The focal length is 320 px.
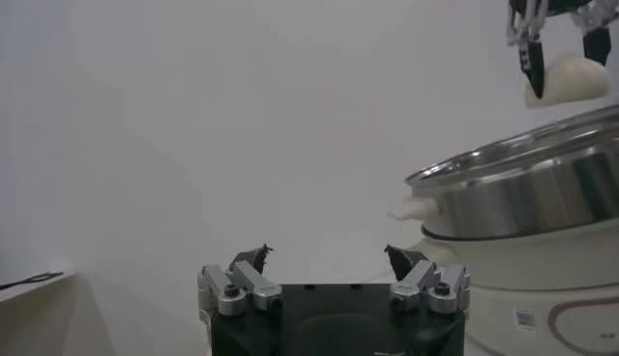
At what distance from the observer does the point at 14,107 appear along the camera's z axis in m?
0.62

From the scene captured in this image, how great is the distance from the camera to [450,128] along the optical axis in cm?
74.6

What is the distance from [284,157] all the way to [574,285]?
53.0cm

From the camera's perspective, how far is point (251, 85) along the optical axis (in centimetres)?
67.6

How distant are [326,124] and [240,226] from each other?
0.955 ft

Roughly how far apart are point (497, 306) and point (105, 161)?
27.74 inches

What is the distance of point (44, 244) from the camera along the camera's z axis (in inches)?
24.92

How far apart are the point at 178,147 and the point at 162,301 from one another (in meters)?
0.33

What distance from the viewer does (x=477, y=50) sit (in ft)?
2.46

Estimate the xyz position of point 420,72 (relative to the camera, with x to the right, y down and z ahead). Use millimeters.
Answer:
(253, -248, 734)

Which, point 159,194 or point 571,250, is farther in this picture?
point 159,194

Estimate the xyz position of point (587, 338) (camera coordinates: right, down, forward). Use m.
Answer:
(0.226, 0.130, 0.258)

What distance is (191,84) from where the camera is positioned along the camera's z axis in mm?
658

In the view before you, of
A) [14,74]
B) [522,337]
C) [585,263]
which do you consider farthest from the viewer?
[14,74]

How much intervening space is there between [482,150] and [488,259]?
24.3 centimetres

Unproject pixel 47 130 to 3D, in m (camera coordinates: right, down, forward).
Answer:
(-0.524, -0.098, 0.627)

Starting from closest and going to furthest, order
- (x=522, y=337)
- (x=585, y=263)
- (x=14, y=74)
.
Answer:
(x=585, y=263), (x=522, y=337), (x=14, y=74)

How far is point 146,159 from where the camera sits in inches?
25.66

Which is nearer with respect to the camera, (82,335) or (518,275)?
(518,275)

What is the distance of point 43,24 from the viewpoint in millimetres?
614

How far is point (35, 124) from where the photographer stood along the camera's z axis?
2.046 ft

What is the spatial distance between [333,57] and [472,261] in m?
0.53

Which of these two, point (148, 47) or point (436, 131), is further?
point (436, 131)
